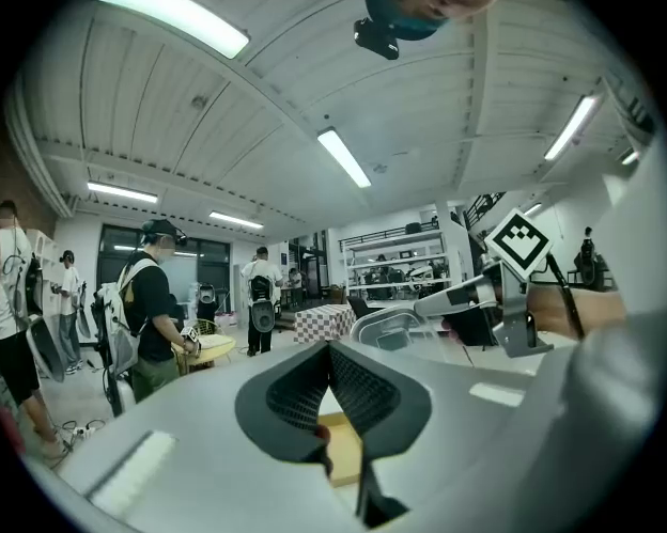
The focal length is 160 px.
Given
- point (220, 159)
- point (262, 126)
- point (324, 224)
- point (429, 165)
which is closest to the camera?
point (262, 126)

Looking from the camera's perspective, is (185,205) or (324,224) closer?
(185,205)

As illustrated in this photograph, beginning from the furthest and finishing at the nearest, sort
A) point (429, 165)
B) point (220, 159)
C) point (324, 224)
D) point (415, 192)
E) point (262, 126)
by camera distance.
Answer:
point (324, 224) → point (415, 192) → point (429, 165) → point (220, 159) → point (262, 126)

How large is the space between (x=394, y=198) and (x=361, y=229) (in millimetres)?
3478

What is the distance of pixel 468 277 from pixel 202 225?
26.675 ft

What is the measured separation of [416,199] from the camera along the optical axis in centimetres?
323.6

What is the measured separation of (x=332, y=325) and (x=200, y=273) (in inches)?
169.59

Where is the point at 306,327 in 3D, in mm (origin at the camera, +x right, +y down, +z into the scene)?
(-365, 825, 2081)

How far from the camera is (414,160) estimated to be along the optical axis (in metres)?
2.194

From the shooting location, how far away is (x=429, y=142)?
1.772 meters

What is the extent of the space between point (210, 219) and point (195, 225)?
0.578m

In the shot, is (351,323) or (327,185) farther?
(327,185)

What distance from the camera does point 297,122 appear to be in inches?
49.78

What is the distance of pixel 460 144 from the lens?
1704 millimetres

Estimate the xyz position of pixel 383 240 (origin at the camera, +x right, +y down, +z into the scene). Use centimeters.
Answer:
(99.0, -50.9, 310.8)

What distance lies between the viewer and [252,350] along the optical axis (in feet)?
7.459

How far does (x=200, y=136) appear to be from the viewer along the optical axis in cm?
126.1

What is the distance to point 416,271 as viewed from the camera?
9.198ft

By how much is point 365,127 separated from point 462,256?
16.198 feet

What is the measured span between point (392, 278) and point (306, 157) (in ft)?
8.452

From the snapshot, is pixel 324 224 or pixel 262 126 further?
pixel 324 224

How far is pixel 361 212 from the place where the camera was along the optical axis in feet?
12.985

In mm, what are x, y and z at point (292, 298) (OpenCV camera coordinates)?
(-1577, 1240, 6012)
